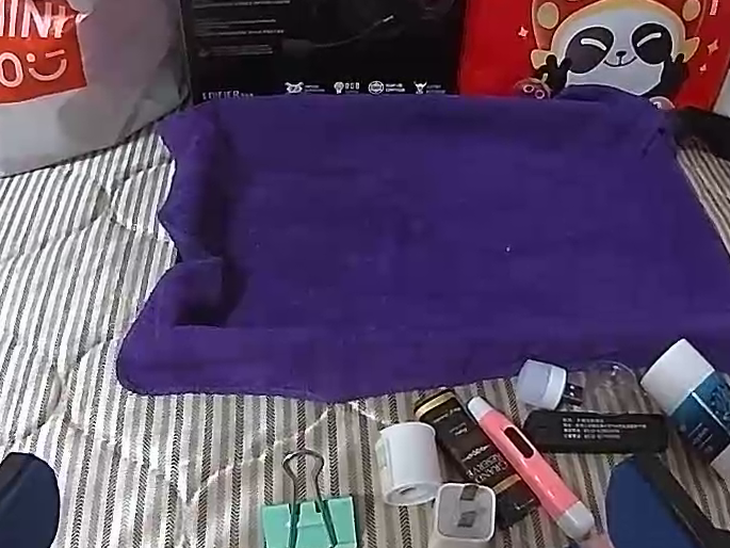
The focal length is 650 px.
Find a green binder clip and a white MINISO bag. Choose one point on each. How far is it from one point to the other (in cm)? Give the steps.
Green binder clip: at (319, 525), depth ≈ 27.5 cm
White MINISO bag: at (22, 19), depth ≈ 35.1 cm
Offset in the image plane ≈ 32.6 cm
Depth offset = 35.1 − 27.5 = 7.6 cm
Straight-line distance = √(offset in the image plane² + depth offset²) = √(32.6² + 7.6²) = 33.5 cm
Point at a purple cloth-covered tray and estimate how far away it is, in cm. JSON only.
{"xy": [359, 245], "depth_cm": 39.8}
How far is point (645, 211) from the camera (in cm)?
41.8
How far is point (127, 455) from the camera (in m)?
0.310
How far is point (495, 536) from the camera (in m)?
0.280
